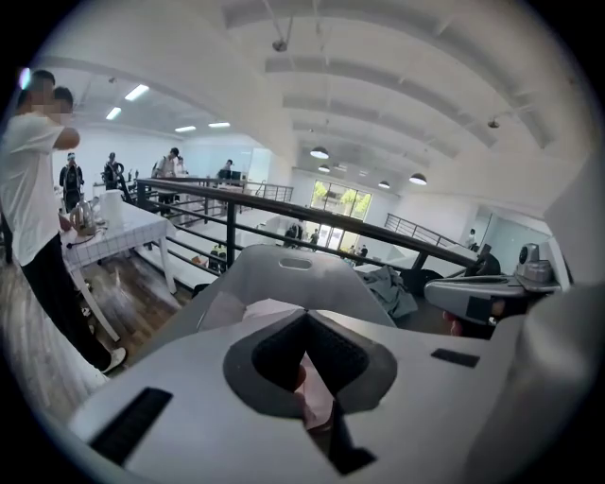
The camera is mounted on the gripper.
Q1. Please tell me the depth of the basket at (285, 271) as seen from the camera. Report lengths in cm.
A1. 35.3cm

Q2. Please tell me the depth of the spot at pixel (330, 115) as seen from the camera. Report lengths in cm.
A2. 350.9cm

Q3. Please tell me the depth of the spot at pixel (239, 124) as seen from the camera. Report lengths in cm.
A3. 229.0cm

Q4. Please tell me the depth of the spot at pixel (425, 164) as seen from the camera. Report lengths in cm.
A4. 420.1cm

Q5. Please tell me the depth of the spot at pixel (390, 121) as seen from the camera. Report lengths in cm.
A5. 297.1cm

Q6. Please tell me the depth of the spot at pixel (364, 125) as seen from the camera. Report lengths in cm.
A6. 351.8cm

